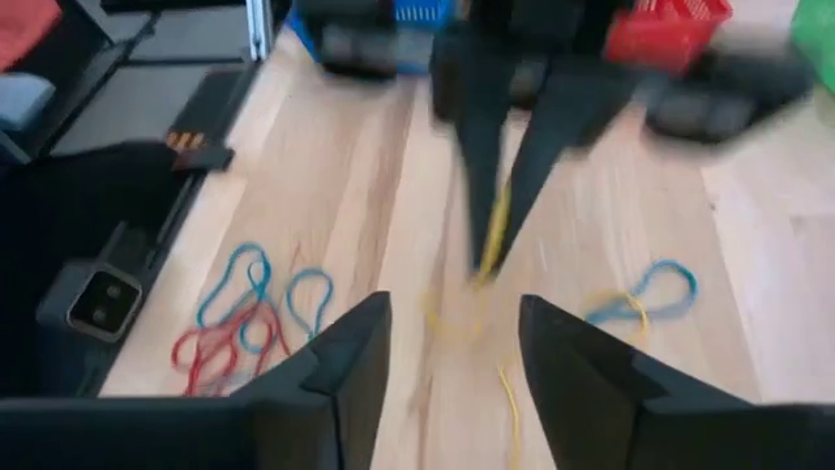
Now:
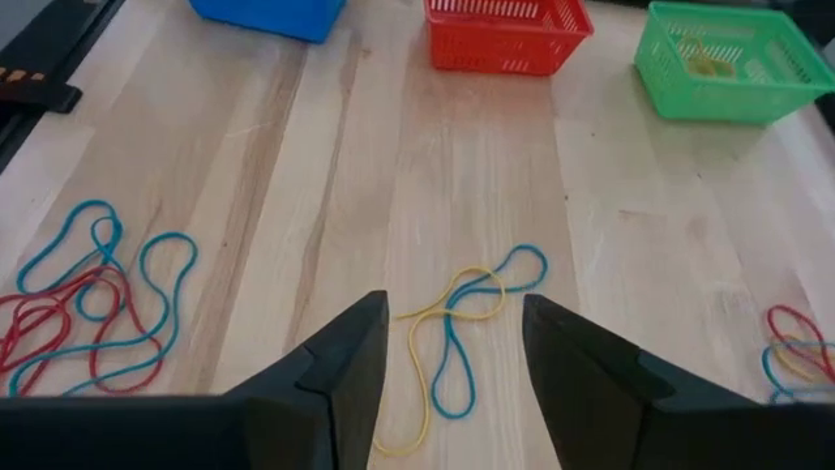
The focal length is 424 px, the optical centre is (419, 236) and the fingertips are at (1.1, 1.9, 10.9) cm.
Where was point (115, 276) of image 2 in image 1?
[268, 311]
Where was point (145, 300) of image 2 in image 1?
[292, 332]
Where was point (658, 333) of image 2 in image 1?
out of view
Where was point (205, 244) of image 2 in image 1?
[339, 279]
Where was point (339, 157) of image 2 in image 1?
[455, 187]
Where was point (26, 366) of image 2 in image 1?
[207, 390]
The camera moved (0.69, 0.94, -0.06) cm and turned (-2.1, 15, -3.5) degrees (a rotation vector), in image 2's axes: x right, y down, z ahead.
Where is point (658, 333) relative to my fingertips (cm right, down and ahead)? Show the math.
Same point in image 1: out of view, so can't triangulate
Depth by eye ≈ 29.6 cm
Right of the camera ≈ 16.9 cm
Down from the camera ≈ 6.8 cm
Offset = (right, down, depth) - fingertips = (16.9, 6.8, 29.6) - (1.1, 1.9, 10.9) = (15.8, 4.9, 18.7) cm
Is that point where the fingertips would close? no
